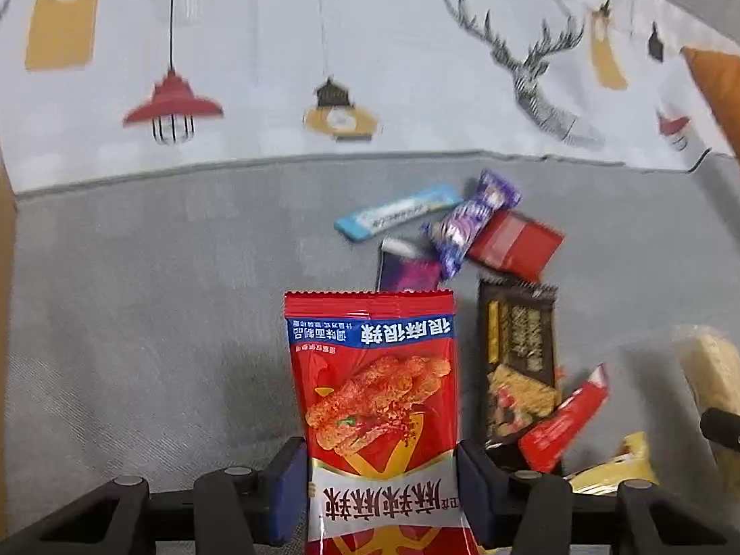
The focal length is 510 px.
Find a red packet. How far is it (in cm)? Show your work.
Location: (513, 243)
Edge pixels: (481, 230), (548, 260)
Size in the image = √((548 − 481)² + (260 − 230)²) = 73 px
Real size ≈ 5.3 cm
Depth = focal length × real size / size in the image = 510 × 5.3 / 73 = 37.0 cm
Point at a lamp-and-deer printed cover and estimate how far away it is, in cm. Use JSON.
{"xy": [464, 30], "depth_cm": 45.3}
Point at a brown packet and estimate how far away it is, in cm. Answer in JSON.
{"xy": [520, 393], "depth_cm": 25.3}
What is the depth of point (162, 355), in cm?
23.5
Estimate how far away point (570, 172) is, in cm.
44.7
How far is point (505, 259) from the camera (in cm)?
33.4
